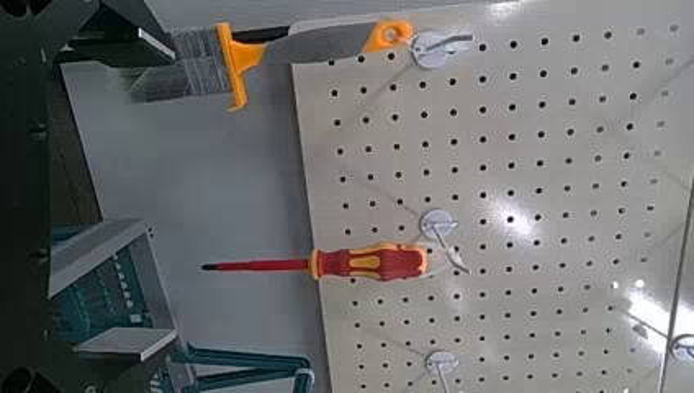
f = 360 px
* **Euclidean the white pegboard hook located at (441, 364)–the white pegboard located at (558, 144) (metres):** 0.28
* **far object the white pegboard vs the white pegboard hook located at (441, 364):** white pegboard hook
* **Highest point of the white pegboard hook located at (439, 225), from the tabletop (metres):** 0.03
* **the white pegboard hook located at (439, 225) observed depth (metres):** 0.38
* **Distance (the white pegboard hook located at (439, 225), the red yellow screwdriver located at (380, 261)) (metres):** 0.11
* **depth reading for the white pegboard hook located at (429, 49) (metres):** 0.33
